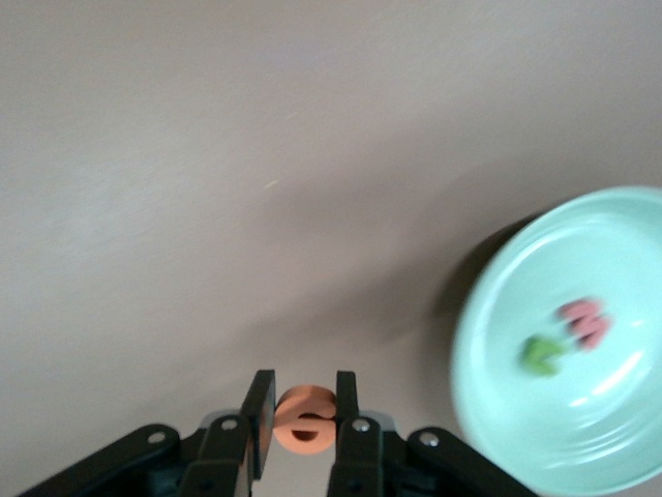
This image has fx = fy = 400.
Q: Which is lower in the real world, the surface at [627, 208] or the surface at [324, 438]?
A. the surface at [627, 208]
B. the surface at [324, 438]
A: A
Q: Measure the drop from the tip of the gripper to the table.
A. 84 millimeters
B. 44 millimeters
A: A
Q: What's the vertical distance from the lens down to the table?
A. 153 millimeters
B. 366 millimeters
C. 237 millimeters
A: C
